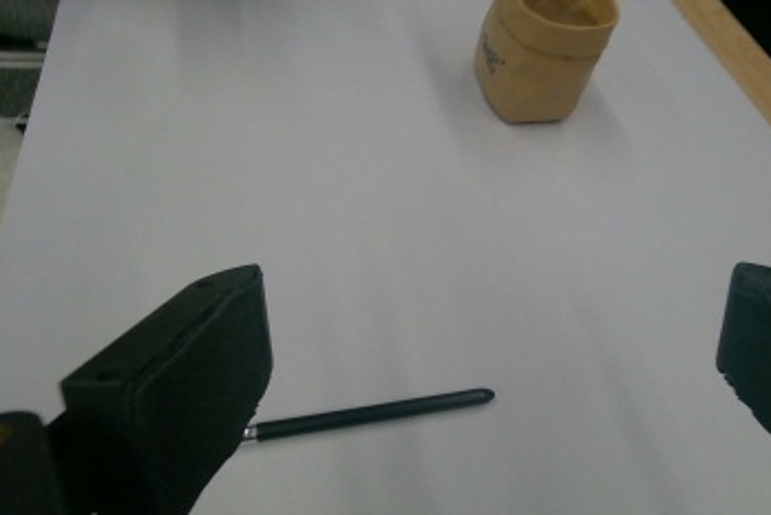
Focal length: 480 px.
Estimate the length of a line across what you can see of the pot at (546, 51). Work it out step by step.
Physical size ~ 8.2 cm
Opposite edges: (476, 54), (601, 54)
Size in the image = 601 - 476 = 125 px
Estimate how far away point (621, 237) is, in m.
0.293
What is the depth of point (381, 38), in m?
0.349
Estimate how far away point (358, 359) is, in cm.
22.2
